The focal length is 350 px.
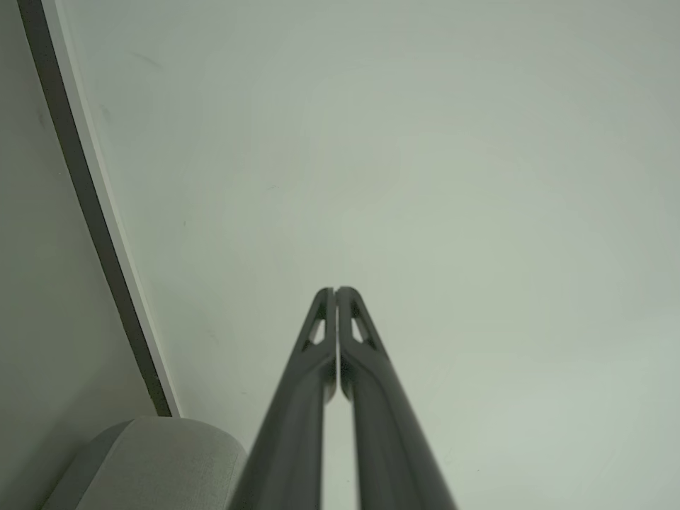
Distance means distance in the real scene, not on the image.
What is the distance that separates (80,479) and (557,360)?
0.92 metres

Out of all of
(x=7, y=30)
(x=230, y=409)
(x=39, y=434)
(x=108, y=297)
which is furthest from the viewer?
(x=230, y=409)

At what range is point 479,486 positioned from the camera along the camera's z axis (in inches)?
42.09

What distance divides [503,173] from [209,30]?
1.615 ft

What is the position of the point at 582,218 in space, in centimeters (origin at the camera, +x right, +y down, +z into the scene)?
(40.6, -6.1, 59.0)

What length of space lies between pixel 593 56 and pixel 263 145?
19.19 inches

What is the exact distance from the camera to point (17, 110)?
0.45m

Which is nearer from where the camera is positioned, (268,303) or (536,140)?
(536,140)

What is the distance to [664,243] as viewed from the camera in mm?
595

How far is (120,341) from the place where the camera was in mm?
734

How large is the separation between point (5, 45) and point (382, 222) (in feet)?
1.98

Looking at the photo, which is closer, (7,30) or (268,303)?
(7,30)

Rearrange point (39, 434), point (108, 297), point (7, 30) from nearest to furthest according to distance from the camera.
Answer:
point (7, 30)
point (39, 434)
point (108, 297)

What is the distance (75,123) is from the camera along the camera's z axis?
1.732 ft

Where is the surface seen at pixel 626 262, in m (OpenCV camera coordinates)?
(0.508, 0.013, 0.622)

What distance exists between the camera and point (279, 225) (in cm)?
62.8

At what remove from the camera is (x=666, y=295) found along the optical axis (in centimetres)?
65.0

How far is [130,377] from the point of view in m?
0.78

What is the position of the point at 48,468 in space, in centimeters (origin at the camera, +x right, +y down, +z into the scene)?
(-49.5, 36.4, 55.1)

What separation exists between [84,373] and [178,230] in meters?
0.32

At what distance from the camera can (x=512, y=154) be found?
21.41 inches

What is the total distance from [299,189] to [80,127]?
0.37 meters
